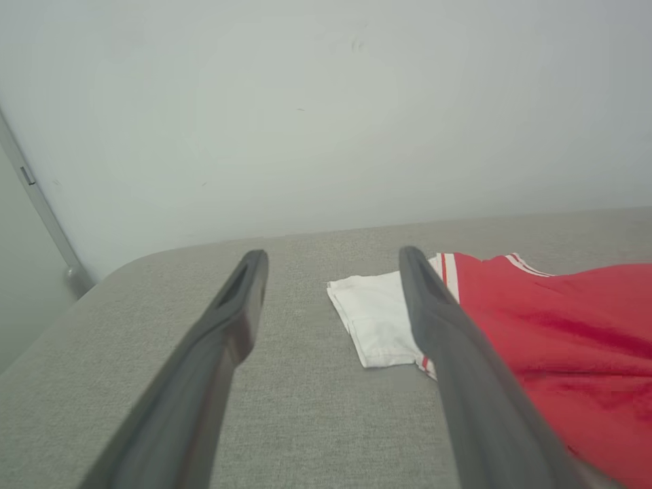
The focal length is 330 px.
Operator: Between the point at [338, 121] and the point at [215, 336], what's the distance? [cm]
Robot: Best guess: 56.4 cm.
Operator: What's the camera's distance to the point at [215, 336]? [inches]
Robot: Roughly 2.9 in from the viewpoint.
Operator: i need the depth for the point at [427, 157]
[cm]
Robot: The point at [427, 157] sits about 60.4 cm away.
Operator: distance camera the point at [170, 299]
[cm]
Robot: Approximately 38.7 cm.
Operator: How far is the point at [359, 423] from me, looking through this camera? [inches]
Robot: Estimated at 8.8 in.
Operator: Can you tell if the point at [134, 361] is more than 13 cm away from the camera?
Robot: yep
